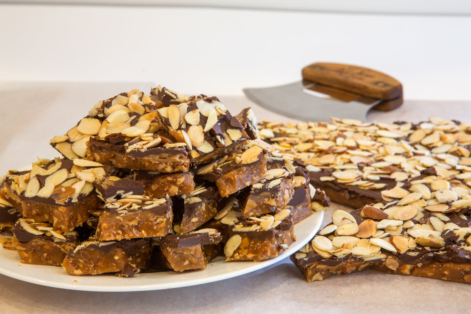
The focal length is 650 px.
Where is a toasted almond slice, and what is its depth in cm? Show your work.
Location: (85, 163)
Edge pixels: (72, 161), (102, 165)
Size in the image = sqrt((102 - 72)**2 + (165 - 161)**2) = 30 px
Actual size ~ 1.7 cm
Distance from the camera = focal length * actual size / size in the image = 650 * 1.7 / 30 = 36.8 cm
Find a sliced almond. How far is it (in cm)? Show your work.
Location: (383, 244)
Edge pixels: (370, 238), (397, 250)
Size in the image = sqrt((397 - 370)**2 + (250 - 238)**2) = 30 px
Actual size ~ 1.7 cm
Distance from the camera = focal length * actual size / size in the image = 650 * 1.7 / 30 = 36.8 cm
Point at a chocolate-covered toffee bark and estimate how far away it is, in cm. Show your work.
Location: (203, 128)
Edge pixels: (157, 110), (243, 143)
Size in the image = sqrt((243 - 157)**2 + (143 - 110)**2) = 92 px
Actual size ~ 5.0 cm
Distance from the camera = focal length * actual size / size in the image = 650 * 5.0 / 92 = 35.3 cm
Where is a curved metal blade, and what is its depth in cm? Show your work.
Location: (305, 103)
Edge pixels: (246, 94), (365, 113)
Size in the image = sqrt((365 - 246)**2 + (113 - 94)**2) = 121 px
Actual size ~ 12.2 cm
Distance from the camera = focal length * actual size / size in the image = 650 * 12.2 / 121 = 65.5 cm
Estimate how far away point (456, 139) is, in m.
0.527
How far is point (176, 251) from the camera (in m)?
0.330
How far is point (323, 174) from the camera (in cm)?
46.3
